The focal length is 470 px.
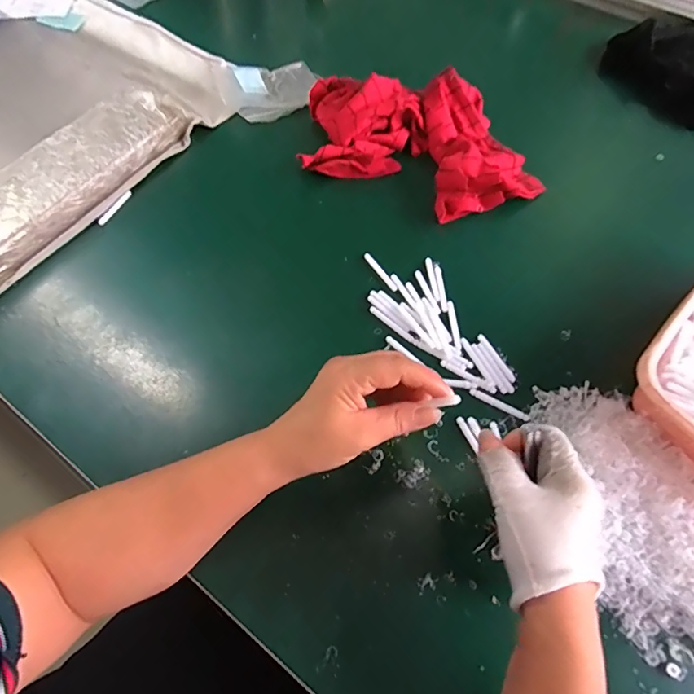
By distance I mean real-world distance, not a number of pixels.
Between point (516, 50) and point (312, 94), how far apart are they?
522 millimetres

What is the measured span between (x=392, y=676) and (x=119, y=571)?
213 millimetres

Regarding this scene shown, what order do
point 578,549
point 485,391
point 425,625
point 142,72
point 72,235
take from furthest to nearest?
point 142,72 → point 72,235 → point 485,391 → point 425,625 → point 578,549

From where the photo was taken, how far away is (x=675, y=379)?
0.406 meters

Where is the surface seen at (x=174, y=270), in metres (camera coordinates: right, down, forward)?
(-0.206, -0.091, 0.558)

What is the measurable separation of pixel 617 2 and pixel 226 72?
67.8cm

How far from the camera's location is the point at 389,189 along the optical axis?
1.964ft

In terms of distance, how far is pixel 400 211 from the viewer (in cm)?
57.9

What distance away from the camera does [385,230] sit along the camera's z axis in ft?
1.849

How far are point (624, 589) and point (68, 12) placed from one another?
1.099 m

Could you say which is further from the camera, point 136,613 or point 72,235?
point 72,235

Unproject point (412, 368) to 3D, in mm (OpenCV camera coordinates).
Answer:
(46, 15, 324)

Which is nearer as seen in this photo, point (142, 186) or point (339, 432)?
point (339, 432)

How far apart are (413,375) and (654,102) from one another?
654 millimetres

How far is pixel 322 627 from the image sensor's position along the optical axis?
1.173ft

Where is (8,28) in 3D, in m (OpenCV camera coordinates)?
(-0.555, -0.522, 0.762)

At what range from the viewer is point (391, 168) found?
610 mm

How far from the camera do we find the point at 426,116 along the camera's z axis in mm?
615

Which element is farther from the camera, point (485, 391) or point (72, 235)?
point (72, 235)

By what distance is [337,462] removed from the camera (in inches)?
13.10

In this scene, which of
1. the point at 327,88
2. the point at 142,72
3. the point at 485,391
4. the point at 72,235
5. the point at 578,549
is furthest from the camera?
the point at 142,72

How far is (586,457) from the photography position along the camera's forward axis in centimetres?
39.6

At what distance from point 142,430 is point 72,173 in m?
0.331
